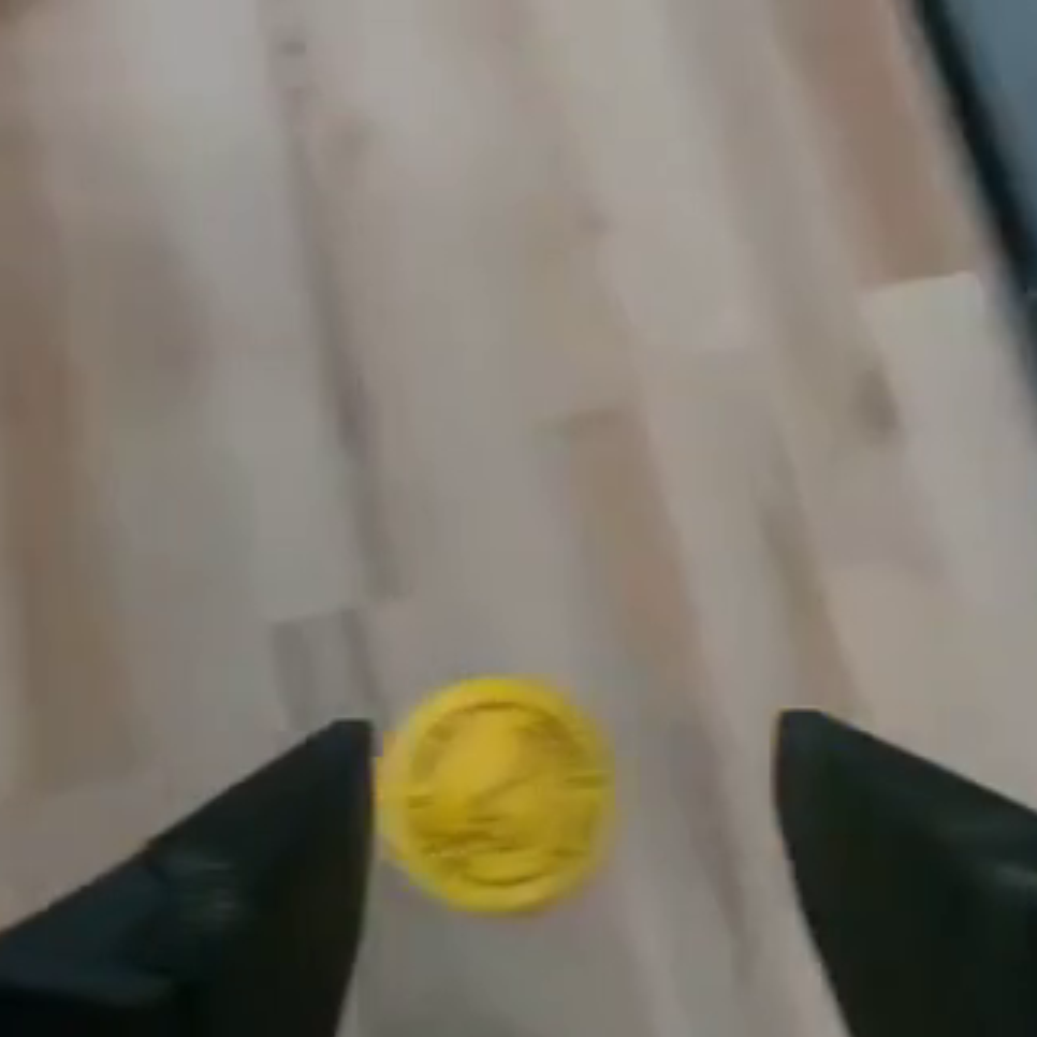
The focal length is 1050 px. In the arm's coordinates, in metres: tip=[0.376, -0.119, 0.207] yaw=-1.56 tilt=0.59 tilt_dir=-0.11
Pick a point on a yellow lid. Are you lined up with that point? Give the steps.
Yellow lid: pixel (494, 793)
Where the gripper would land: (483, 788)
Offset right in the image: about 0.002 m
Offset up in the image: about -0.001 m
Image right, in the arm's axes = (cos(yaw), sin(yaw)) = (cos(-1.56), sin(-1.56)) = (0.011, -1.000)
Image up, in the arm's axes = (-sin(yaw), cos(yaw)) = (1.000, 0.011)
Move = offset right * image right + offset up * image up = 0.002 * (0.011, -1.000) + (-0.001) * (1.000, 0.011) = (-0.001, -0.002) m
New position = tip + move = (0.376, -0.119) + (-0.001, -0.002) = (0.375, -0.121) m
Distance to move = sqrt((-0.001)^2 + (-0.002)^2) = 0.002 m
Lined up (within 0.02 m)? 0.002 < 0.02, so yes
